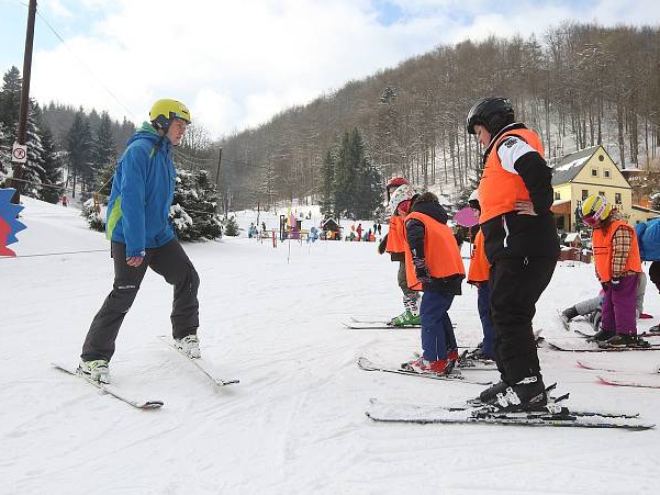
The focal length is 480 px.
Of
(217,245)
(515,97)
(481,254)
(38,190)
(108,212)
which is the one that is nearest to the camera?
(108,212)

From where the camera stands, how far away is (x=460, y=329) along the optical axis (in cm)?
603

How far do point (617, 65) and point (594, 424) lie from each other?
83.2 m

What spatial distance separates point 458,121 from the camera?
70732 millimetres

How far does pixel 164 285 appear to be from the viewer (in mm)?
9888

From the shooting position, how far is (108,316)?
375 cm

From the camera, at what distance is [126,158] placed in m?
3.72

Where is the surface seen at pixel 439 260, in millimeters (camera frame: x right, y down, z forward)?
(917, 110, 3963)

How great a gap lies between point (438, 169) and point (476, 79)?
15.8 m

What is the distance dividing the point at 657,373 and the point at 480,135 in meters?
2.52

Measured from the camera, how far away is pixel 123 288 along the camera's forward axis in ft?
12.2

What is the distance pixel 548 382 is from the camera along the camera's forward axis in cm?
362

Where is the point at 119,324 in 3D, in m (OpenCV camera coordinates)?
(-1.58, 0.58, 3.81)

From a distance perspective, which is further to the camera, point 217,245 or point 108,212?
point 217,245

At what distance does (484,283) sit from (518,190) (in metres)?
2.01

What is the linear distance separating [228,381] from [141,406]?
0.60m

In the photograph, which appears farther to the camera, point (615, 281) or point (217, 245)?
point (217, 245)

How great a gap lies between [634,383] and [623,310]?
6.15 ft

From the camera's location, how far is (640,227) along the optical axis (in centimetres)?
525

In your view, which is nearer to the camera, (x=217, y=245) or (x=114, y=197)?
(x=114, y=197)

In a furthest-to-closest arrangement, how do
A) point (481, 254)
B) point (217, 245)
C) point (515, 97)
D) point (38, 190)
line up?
point (515, 97)
point (38, 190)
point (217, 245)
point (481, 254)

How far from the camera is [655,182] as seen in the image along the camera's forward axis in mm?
51504

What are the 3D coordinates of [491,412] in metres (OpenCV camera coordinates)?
(0.93, 0.95, 2.71)
